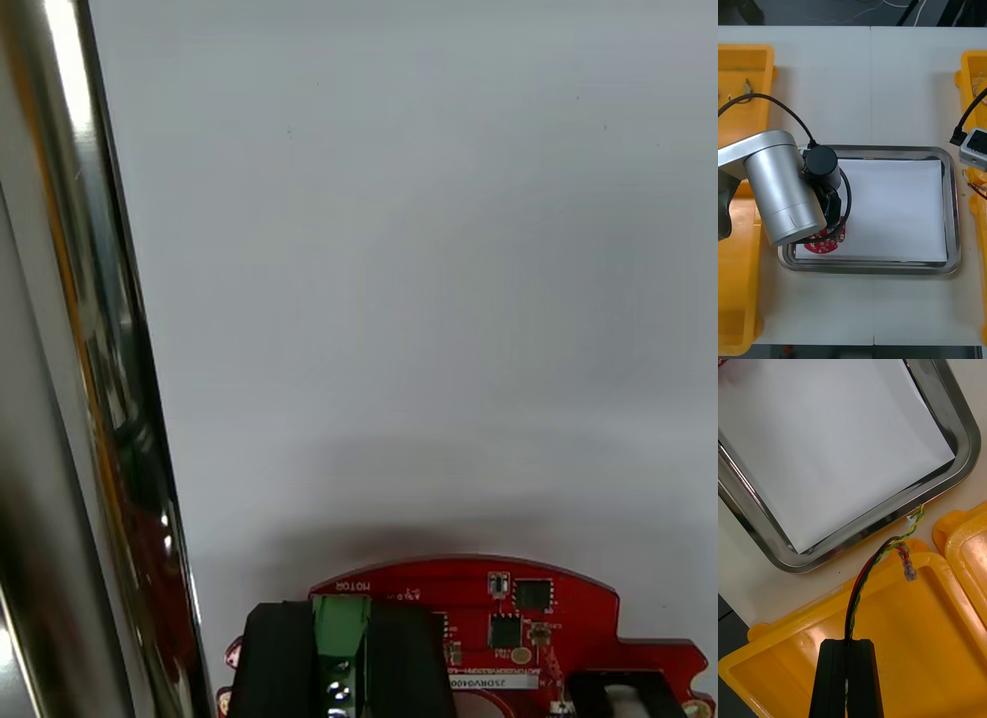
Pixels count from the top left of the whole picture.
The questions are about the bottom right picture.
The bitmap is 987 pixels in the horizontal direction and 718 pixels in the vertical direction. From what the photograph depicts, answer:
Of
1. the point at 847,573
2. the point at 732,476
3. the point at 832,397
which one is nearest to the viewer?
the point at 832,397

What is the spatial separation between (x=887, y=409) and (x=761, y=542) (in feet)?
0.660

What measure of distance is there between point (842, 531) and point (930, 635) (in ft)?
0.640

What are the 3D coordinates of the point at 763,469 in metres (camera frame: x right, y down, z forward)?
(-0.099, -0.081, 0.259)

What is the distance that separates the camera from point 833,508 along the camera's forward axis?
0.265 meters

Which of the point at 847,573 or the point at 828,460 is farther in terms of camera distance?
the point at 847,573

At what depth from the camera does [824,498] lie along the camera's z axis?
262mm

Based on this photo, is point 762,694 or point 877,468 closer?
point 877,468

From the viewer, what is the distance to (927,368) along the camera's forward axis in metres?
0.200

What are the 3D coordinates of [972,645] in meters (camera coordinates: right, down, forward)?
(0.175, 0.151, 0.308)

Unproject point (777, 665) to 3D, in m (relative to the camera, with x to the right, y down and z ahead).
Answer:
(-0.108, 0.194, 0.335)

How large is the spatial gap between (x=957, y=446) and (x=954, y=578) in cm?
13.4

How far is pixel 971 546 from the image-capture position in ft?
0.878

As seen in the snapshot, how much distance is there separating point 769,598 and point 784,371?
0.279m

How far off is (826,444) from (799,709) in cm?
38.1

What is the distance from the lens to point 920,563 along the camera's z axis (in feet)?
0.684

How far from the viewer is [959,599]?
0.218 meters

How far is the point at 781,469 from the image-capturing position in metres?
0.257

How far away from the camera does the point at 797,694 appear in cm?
34.3

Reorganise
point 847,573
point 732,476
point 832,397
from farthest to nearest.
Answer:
1. point 847,573
2. point 732,476
3. point 832,397

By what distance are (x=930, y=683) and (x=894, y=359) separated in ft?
1.392

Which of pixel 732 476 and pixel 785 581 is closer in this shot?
pixel 732 476

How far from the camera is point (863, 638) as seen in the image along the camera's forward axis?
0.318 m
